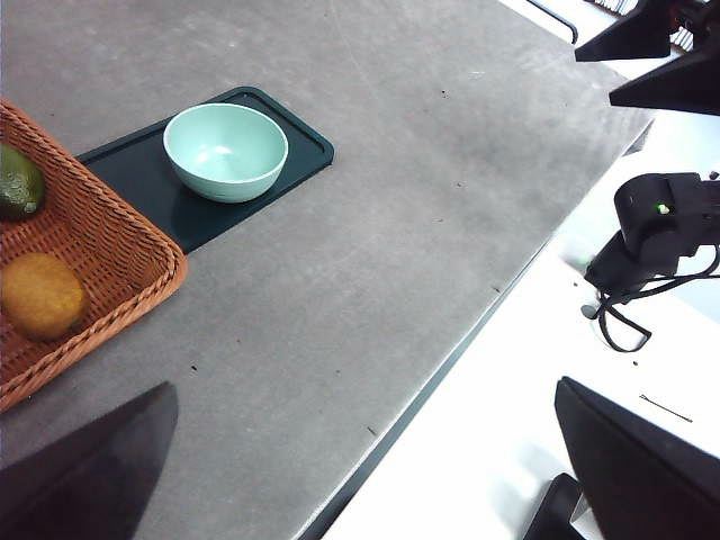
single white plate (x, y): not found
the empty mint-green bowl at x=224, y=152 distance from pixel x=320, y=141: 0.120m
farther from lens, pixel x=596, y=363 or pixel x=385, y=497: pixel x=596, y=363
camera-to-dark plate at x=128, y=180 distance: 0.535m
